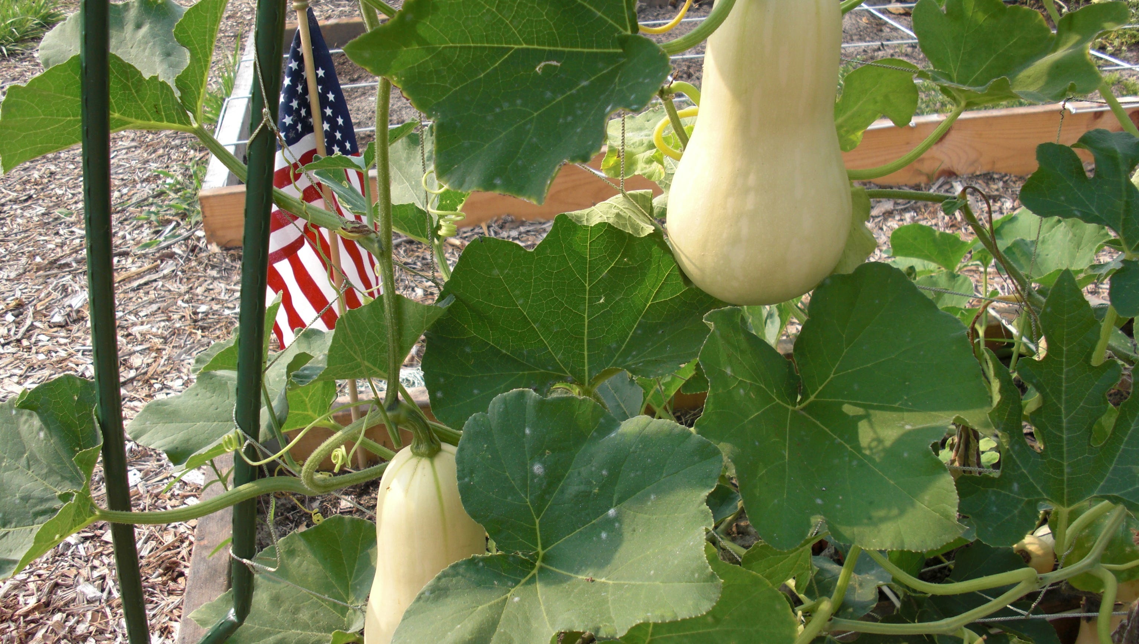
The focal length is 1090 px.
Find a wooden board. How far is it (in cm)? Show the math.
Position in the image: (475, 209)
Endpoints: (202, 215), (660, 188)
Size in pixels = sqrt((660 - 202)^2 + (215 - 188)^2) = 459 px
Actual size ≈ 73.1 cm
Depth = focal length * actual size / size in pixels = 1090 * 73.1 / 459 = 173.6 cm
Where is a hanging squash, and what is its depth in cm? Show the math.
Position in the image: (416, 530)
Endpoints: (386, 642), (439, 444)
Size in pixels = sqrt((439 - 386)^2 + (642 - 444)^2) = 205 px
Actual size ≈ 12.2 cm
Depth = focal length * actual size / size in pixels = 1090 * 12.2 / 205 = 64.9 cm
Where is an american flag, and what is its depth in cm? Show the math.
Position in the image: (290, 230)
Endpoints: (310, 9), (312, 326)
Size in pixels = sqrt((312 - 310)^2 + (326 - 9)^2) = 317 px
Actual size ≈ 34.5 cm
Depth = focal length * actual size / size in pixels = 1090 * 34.5 / 317 = 118.6 cm
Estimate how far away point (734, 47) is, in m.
0.578
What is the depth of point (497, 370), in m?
0.674
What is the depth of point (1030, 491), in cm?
64.0
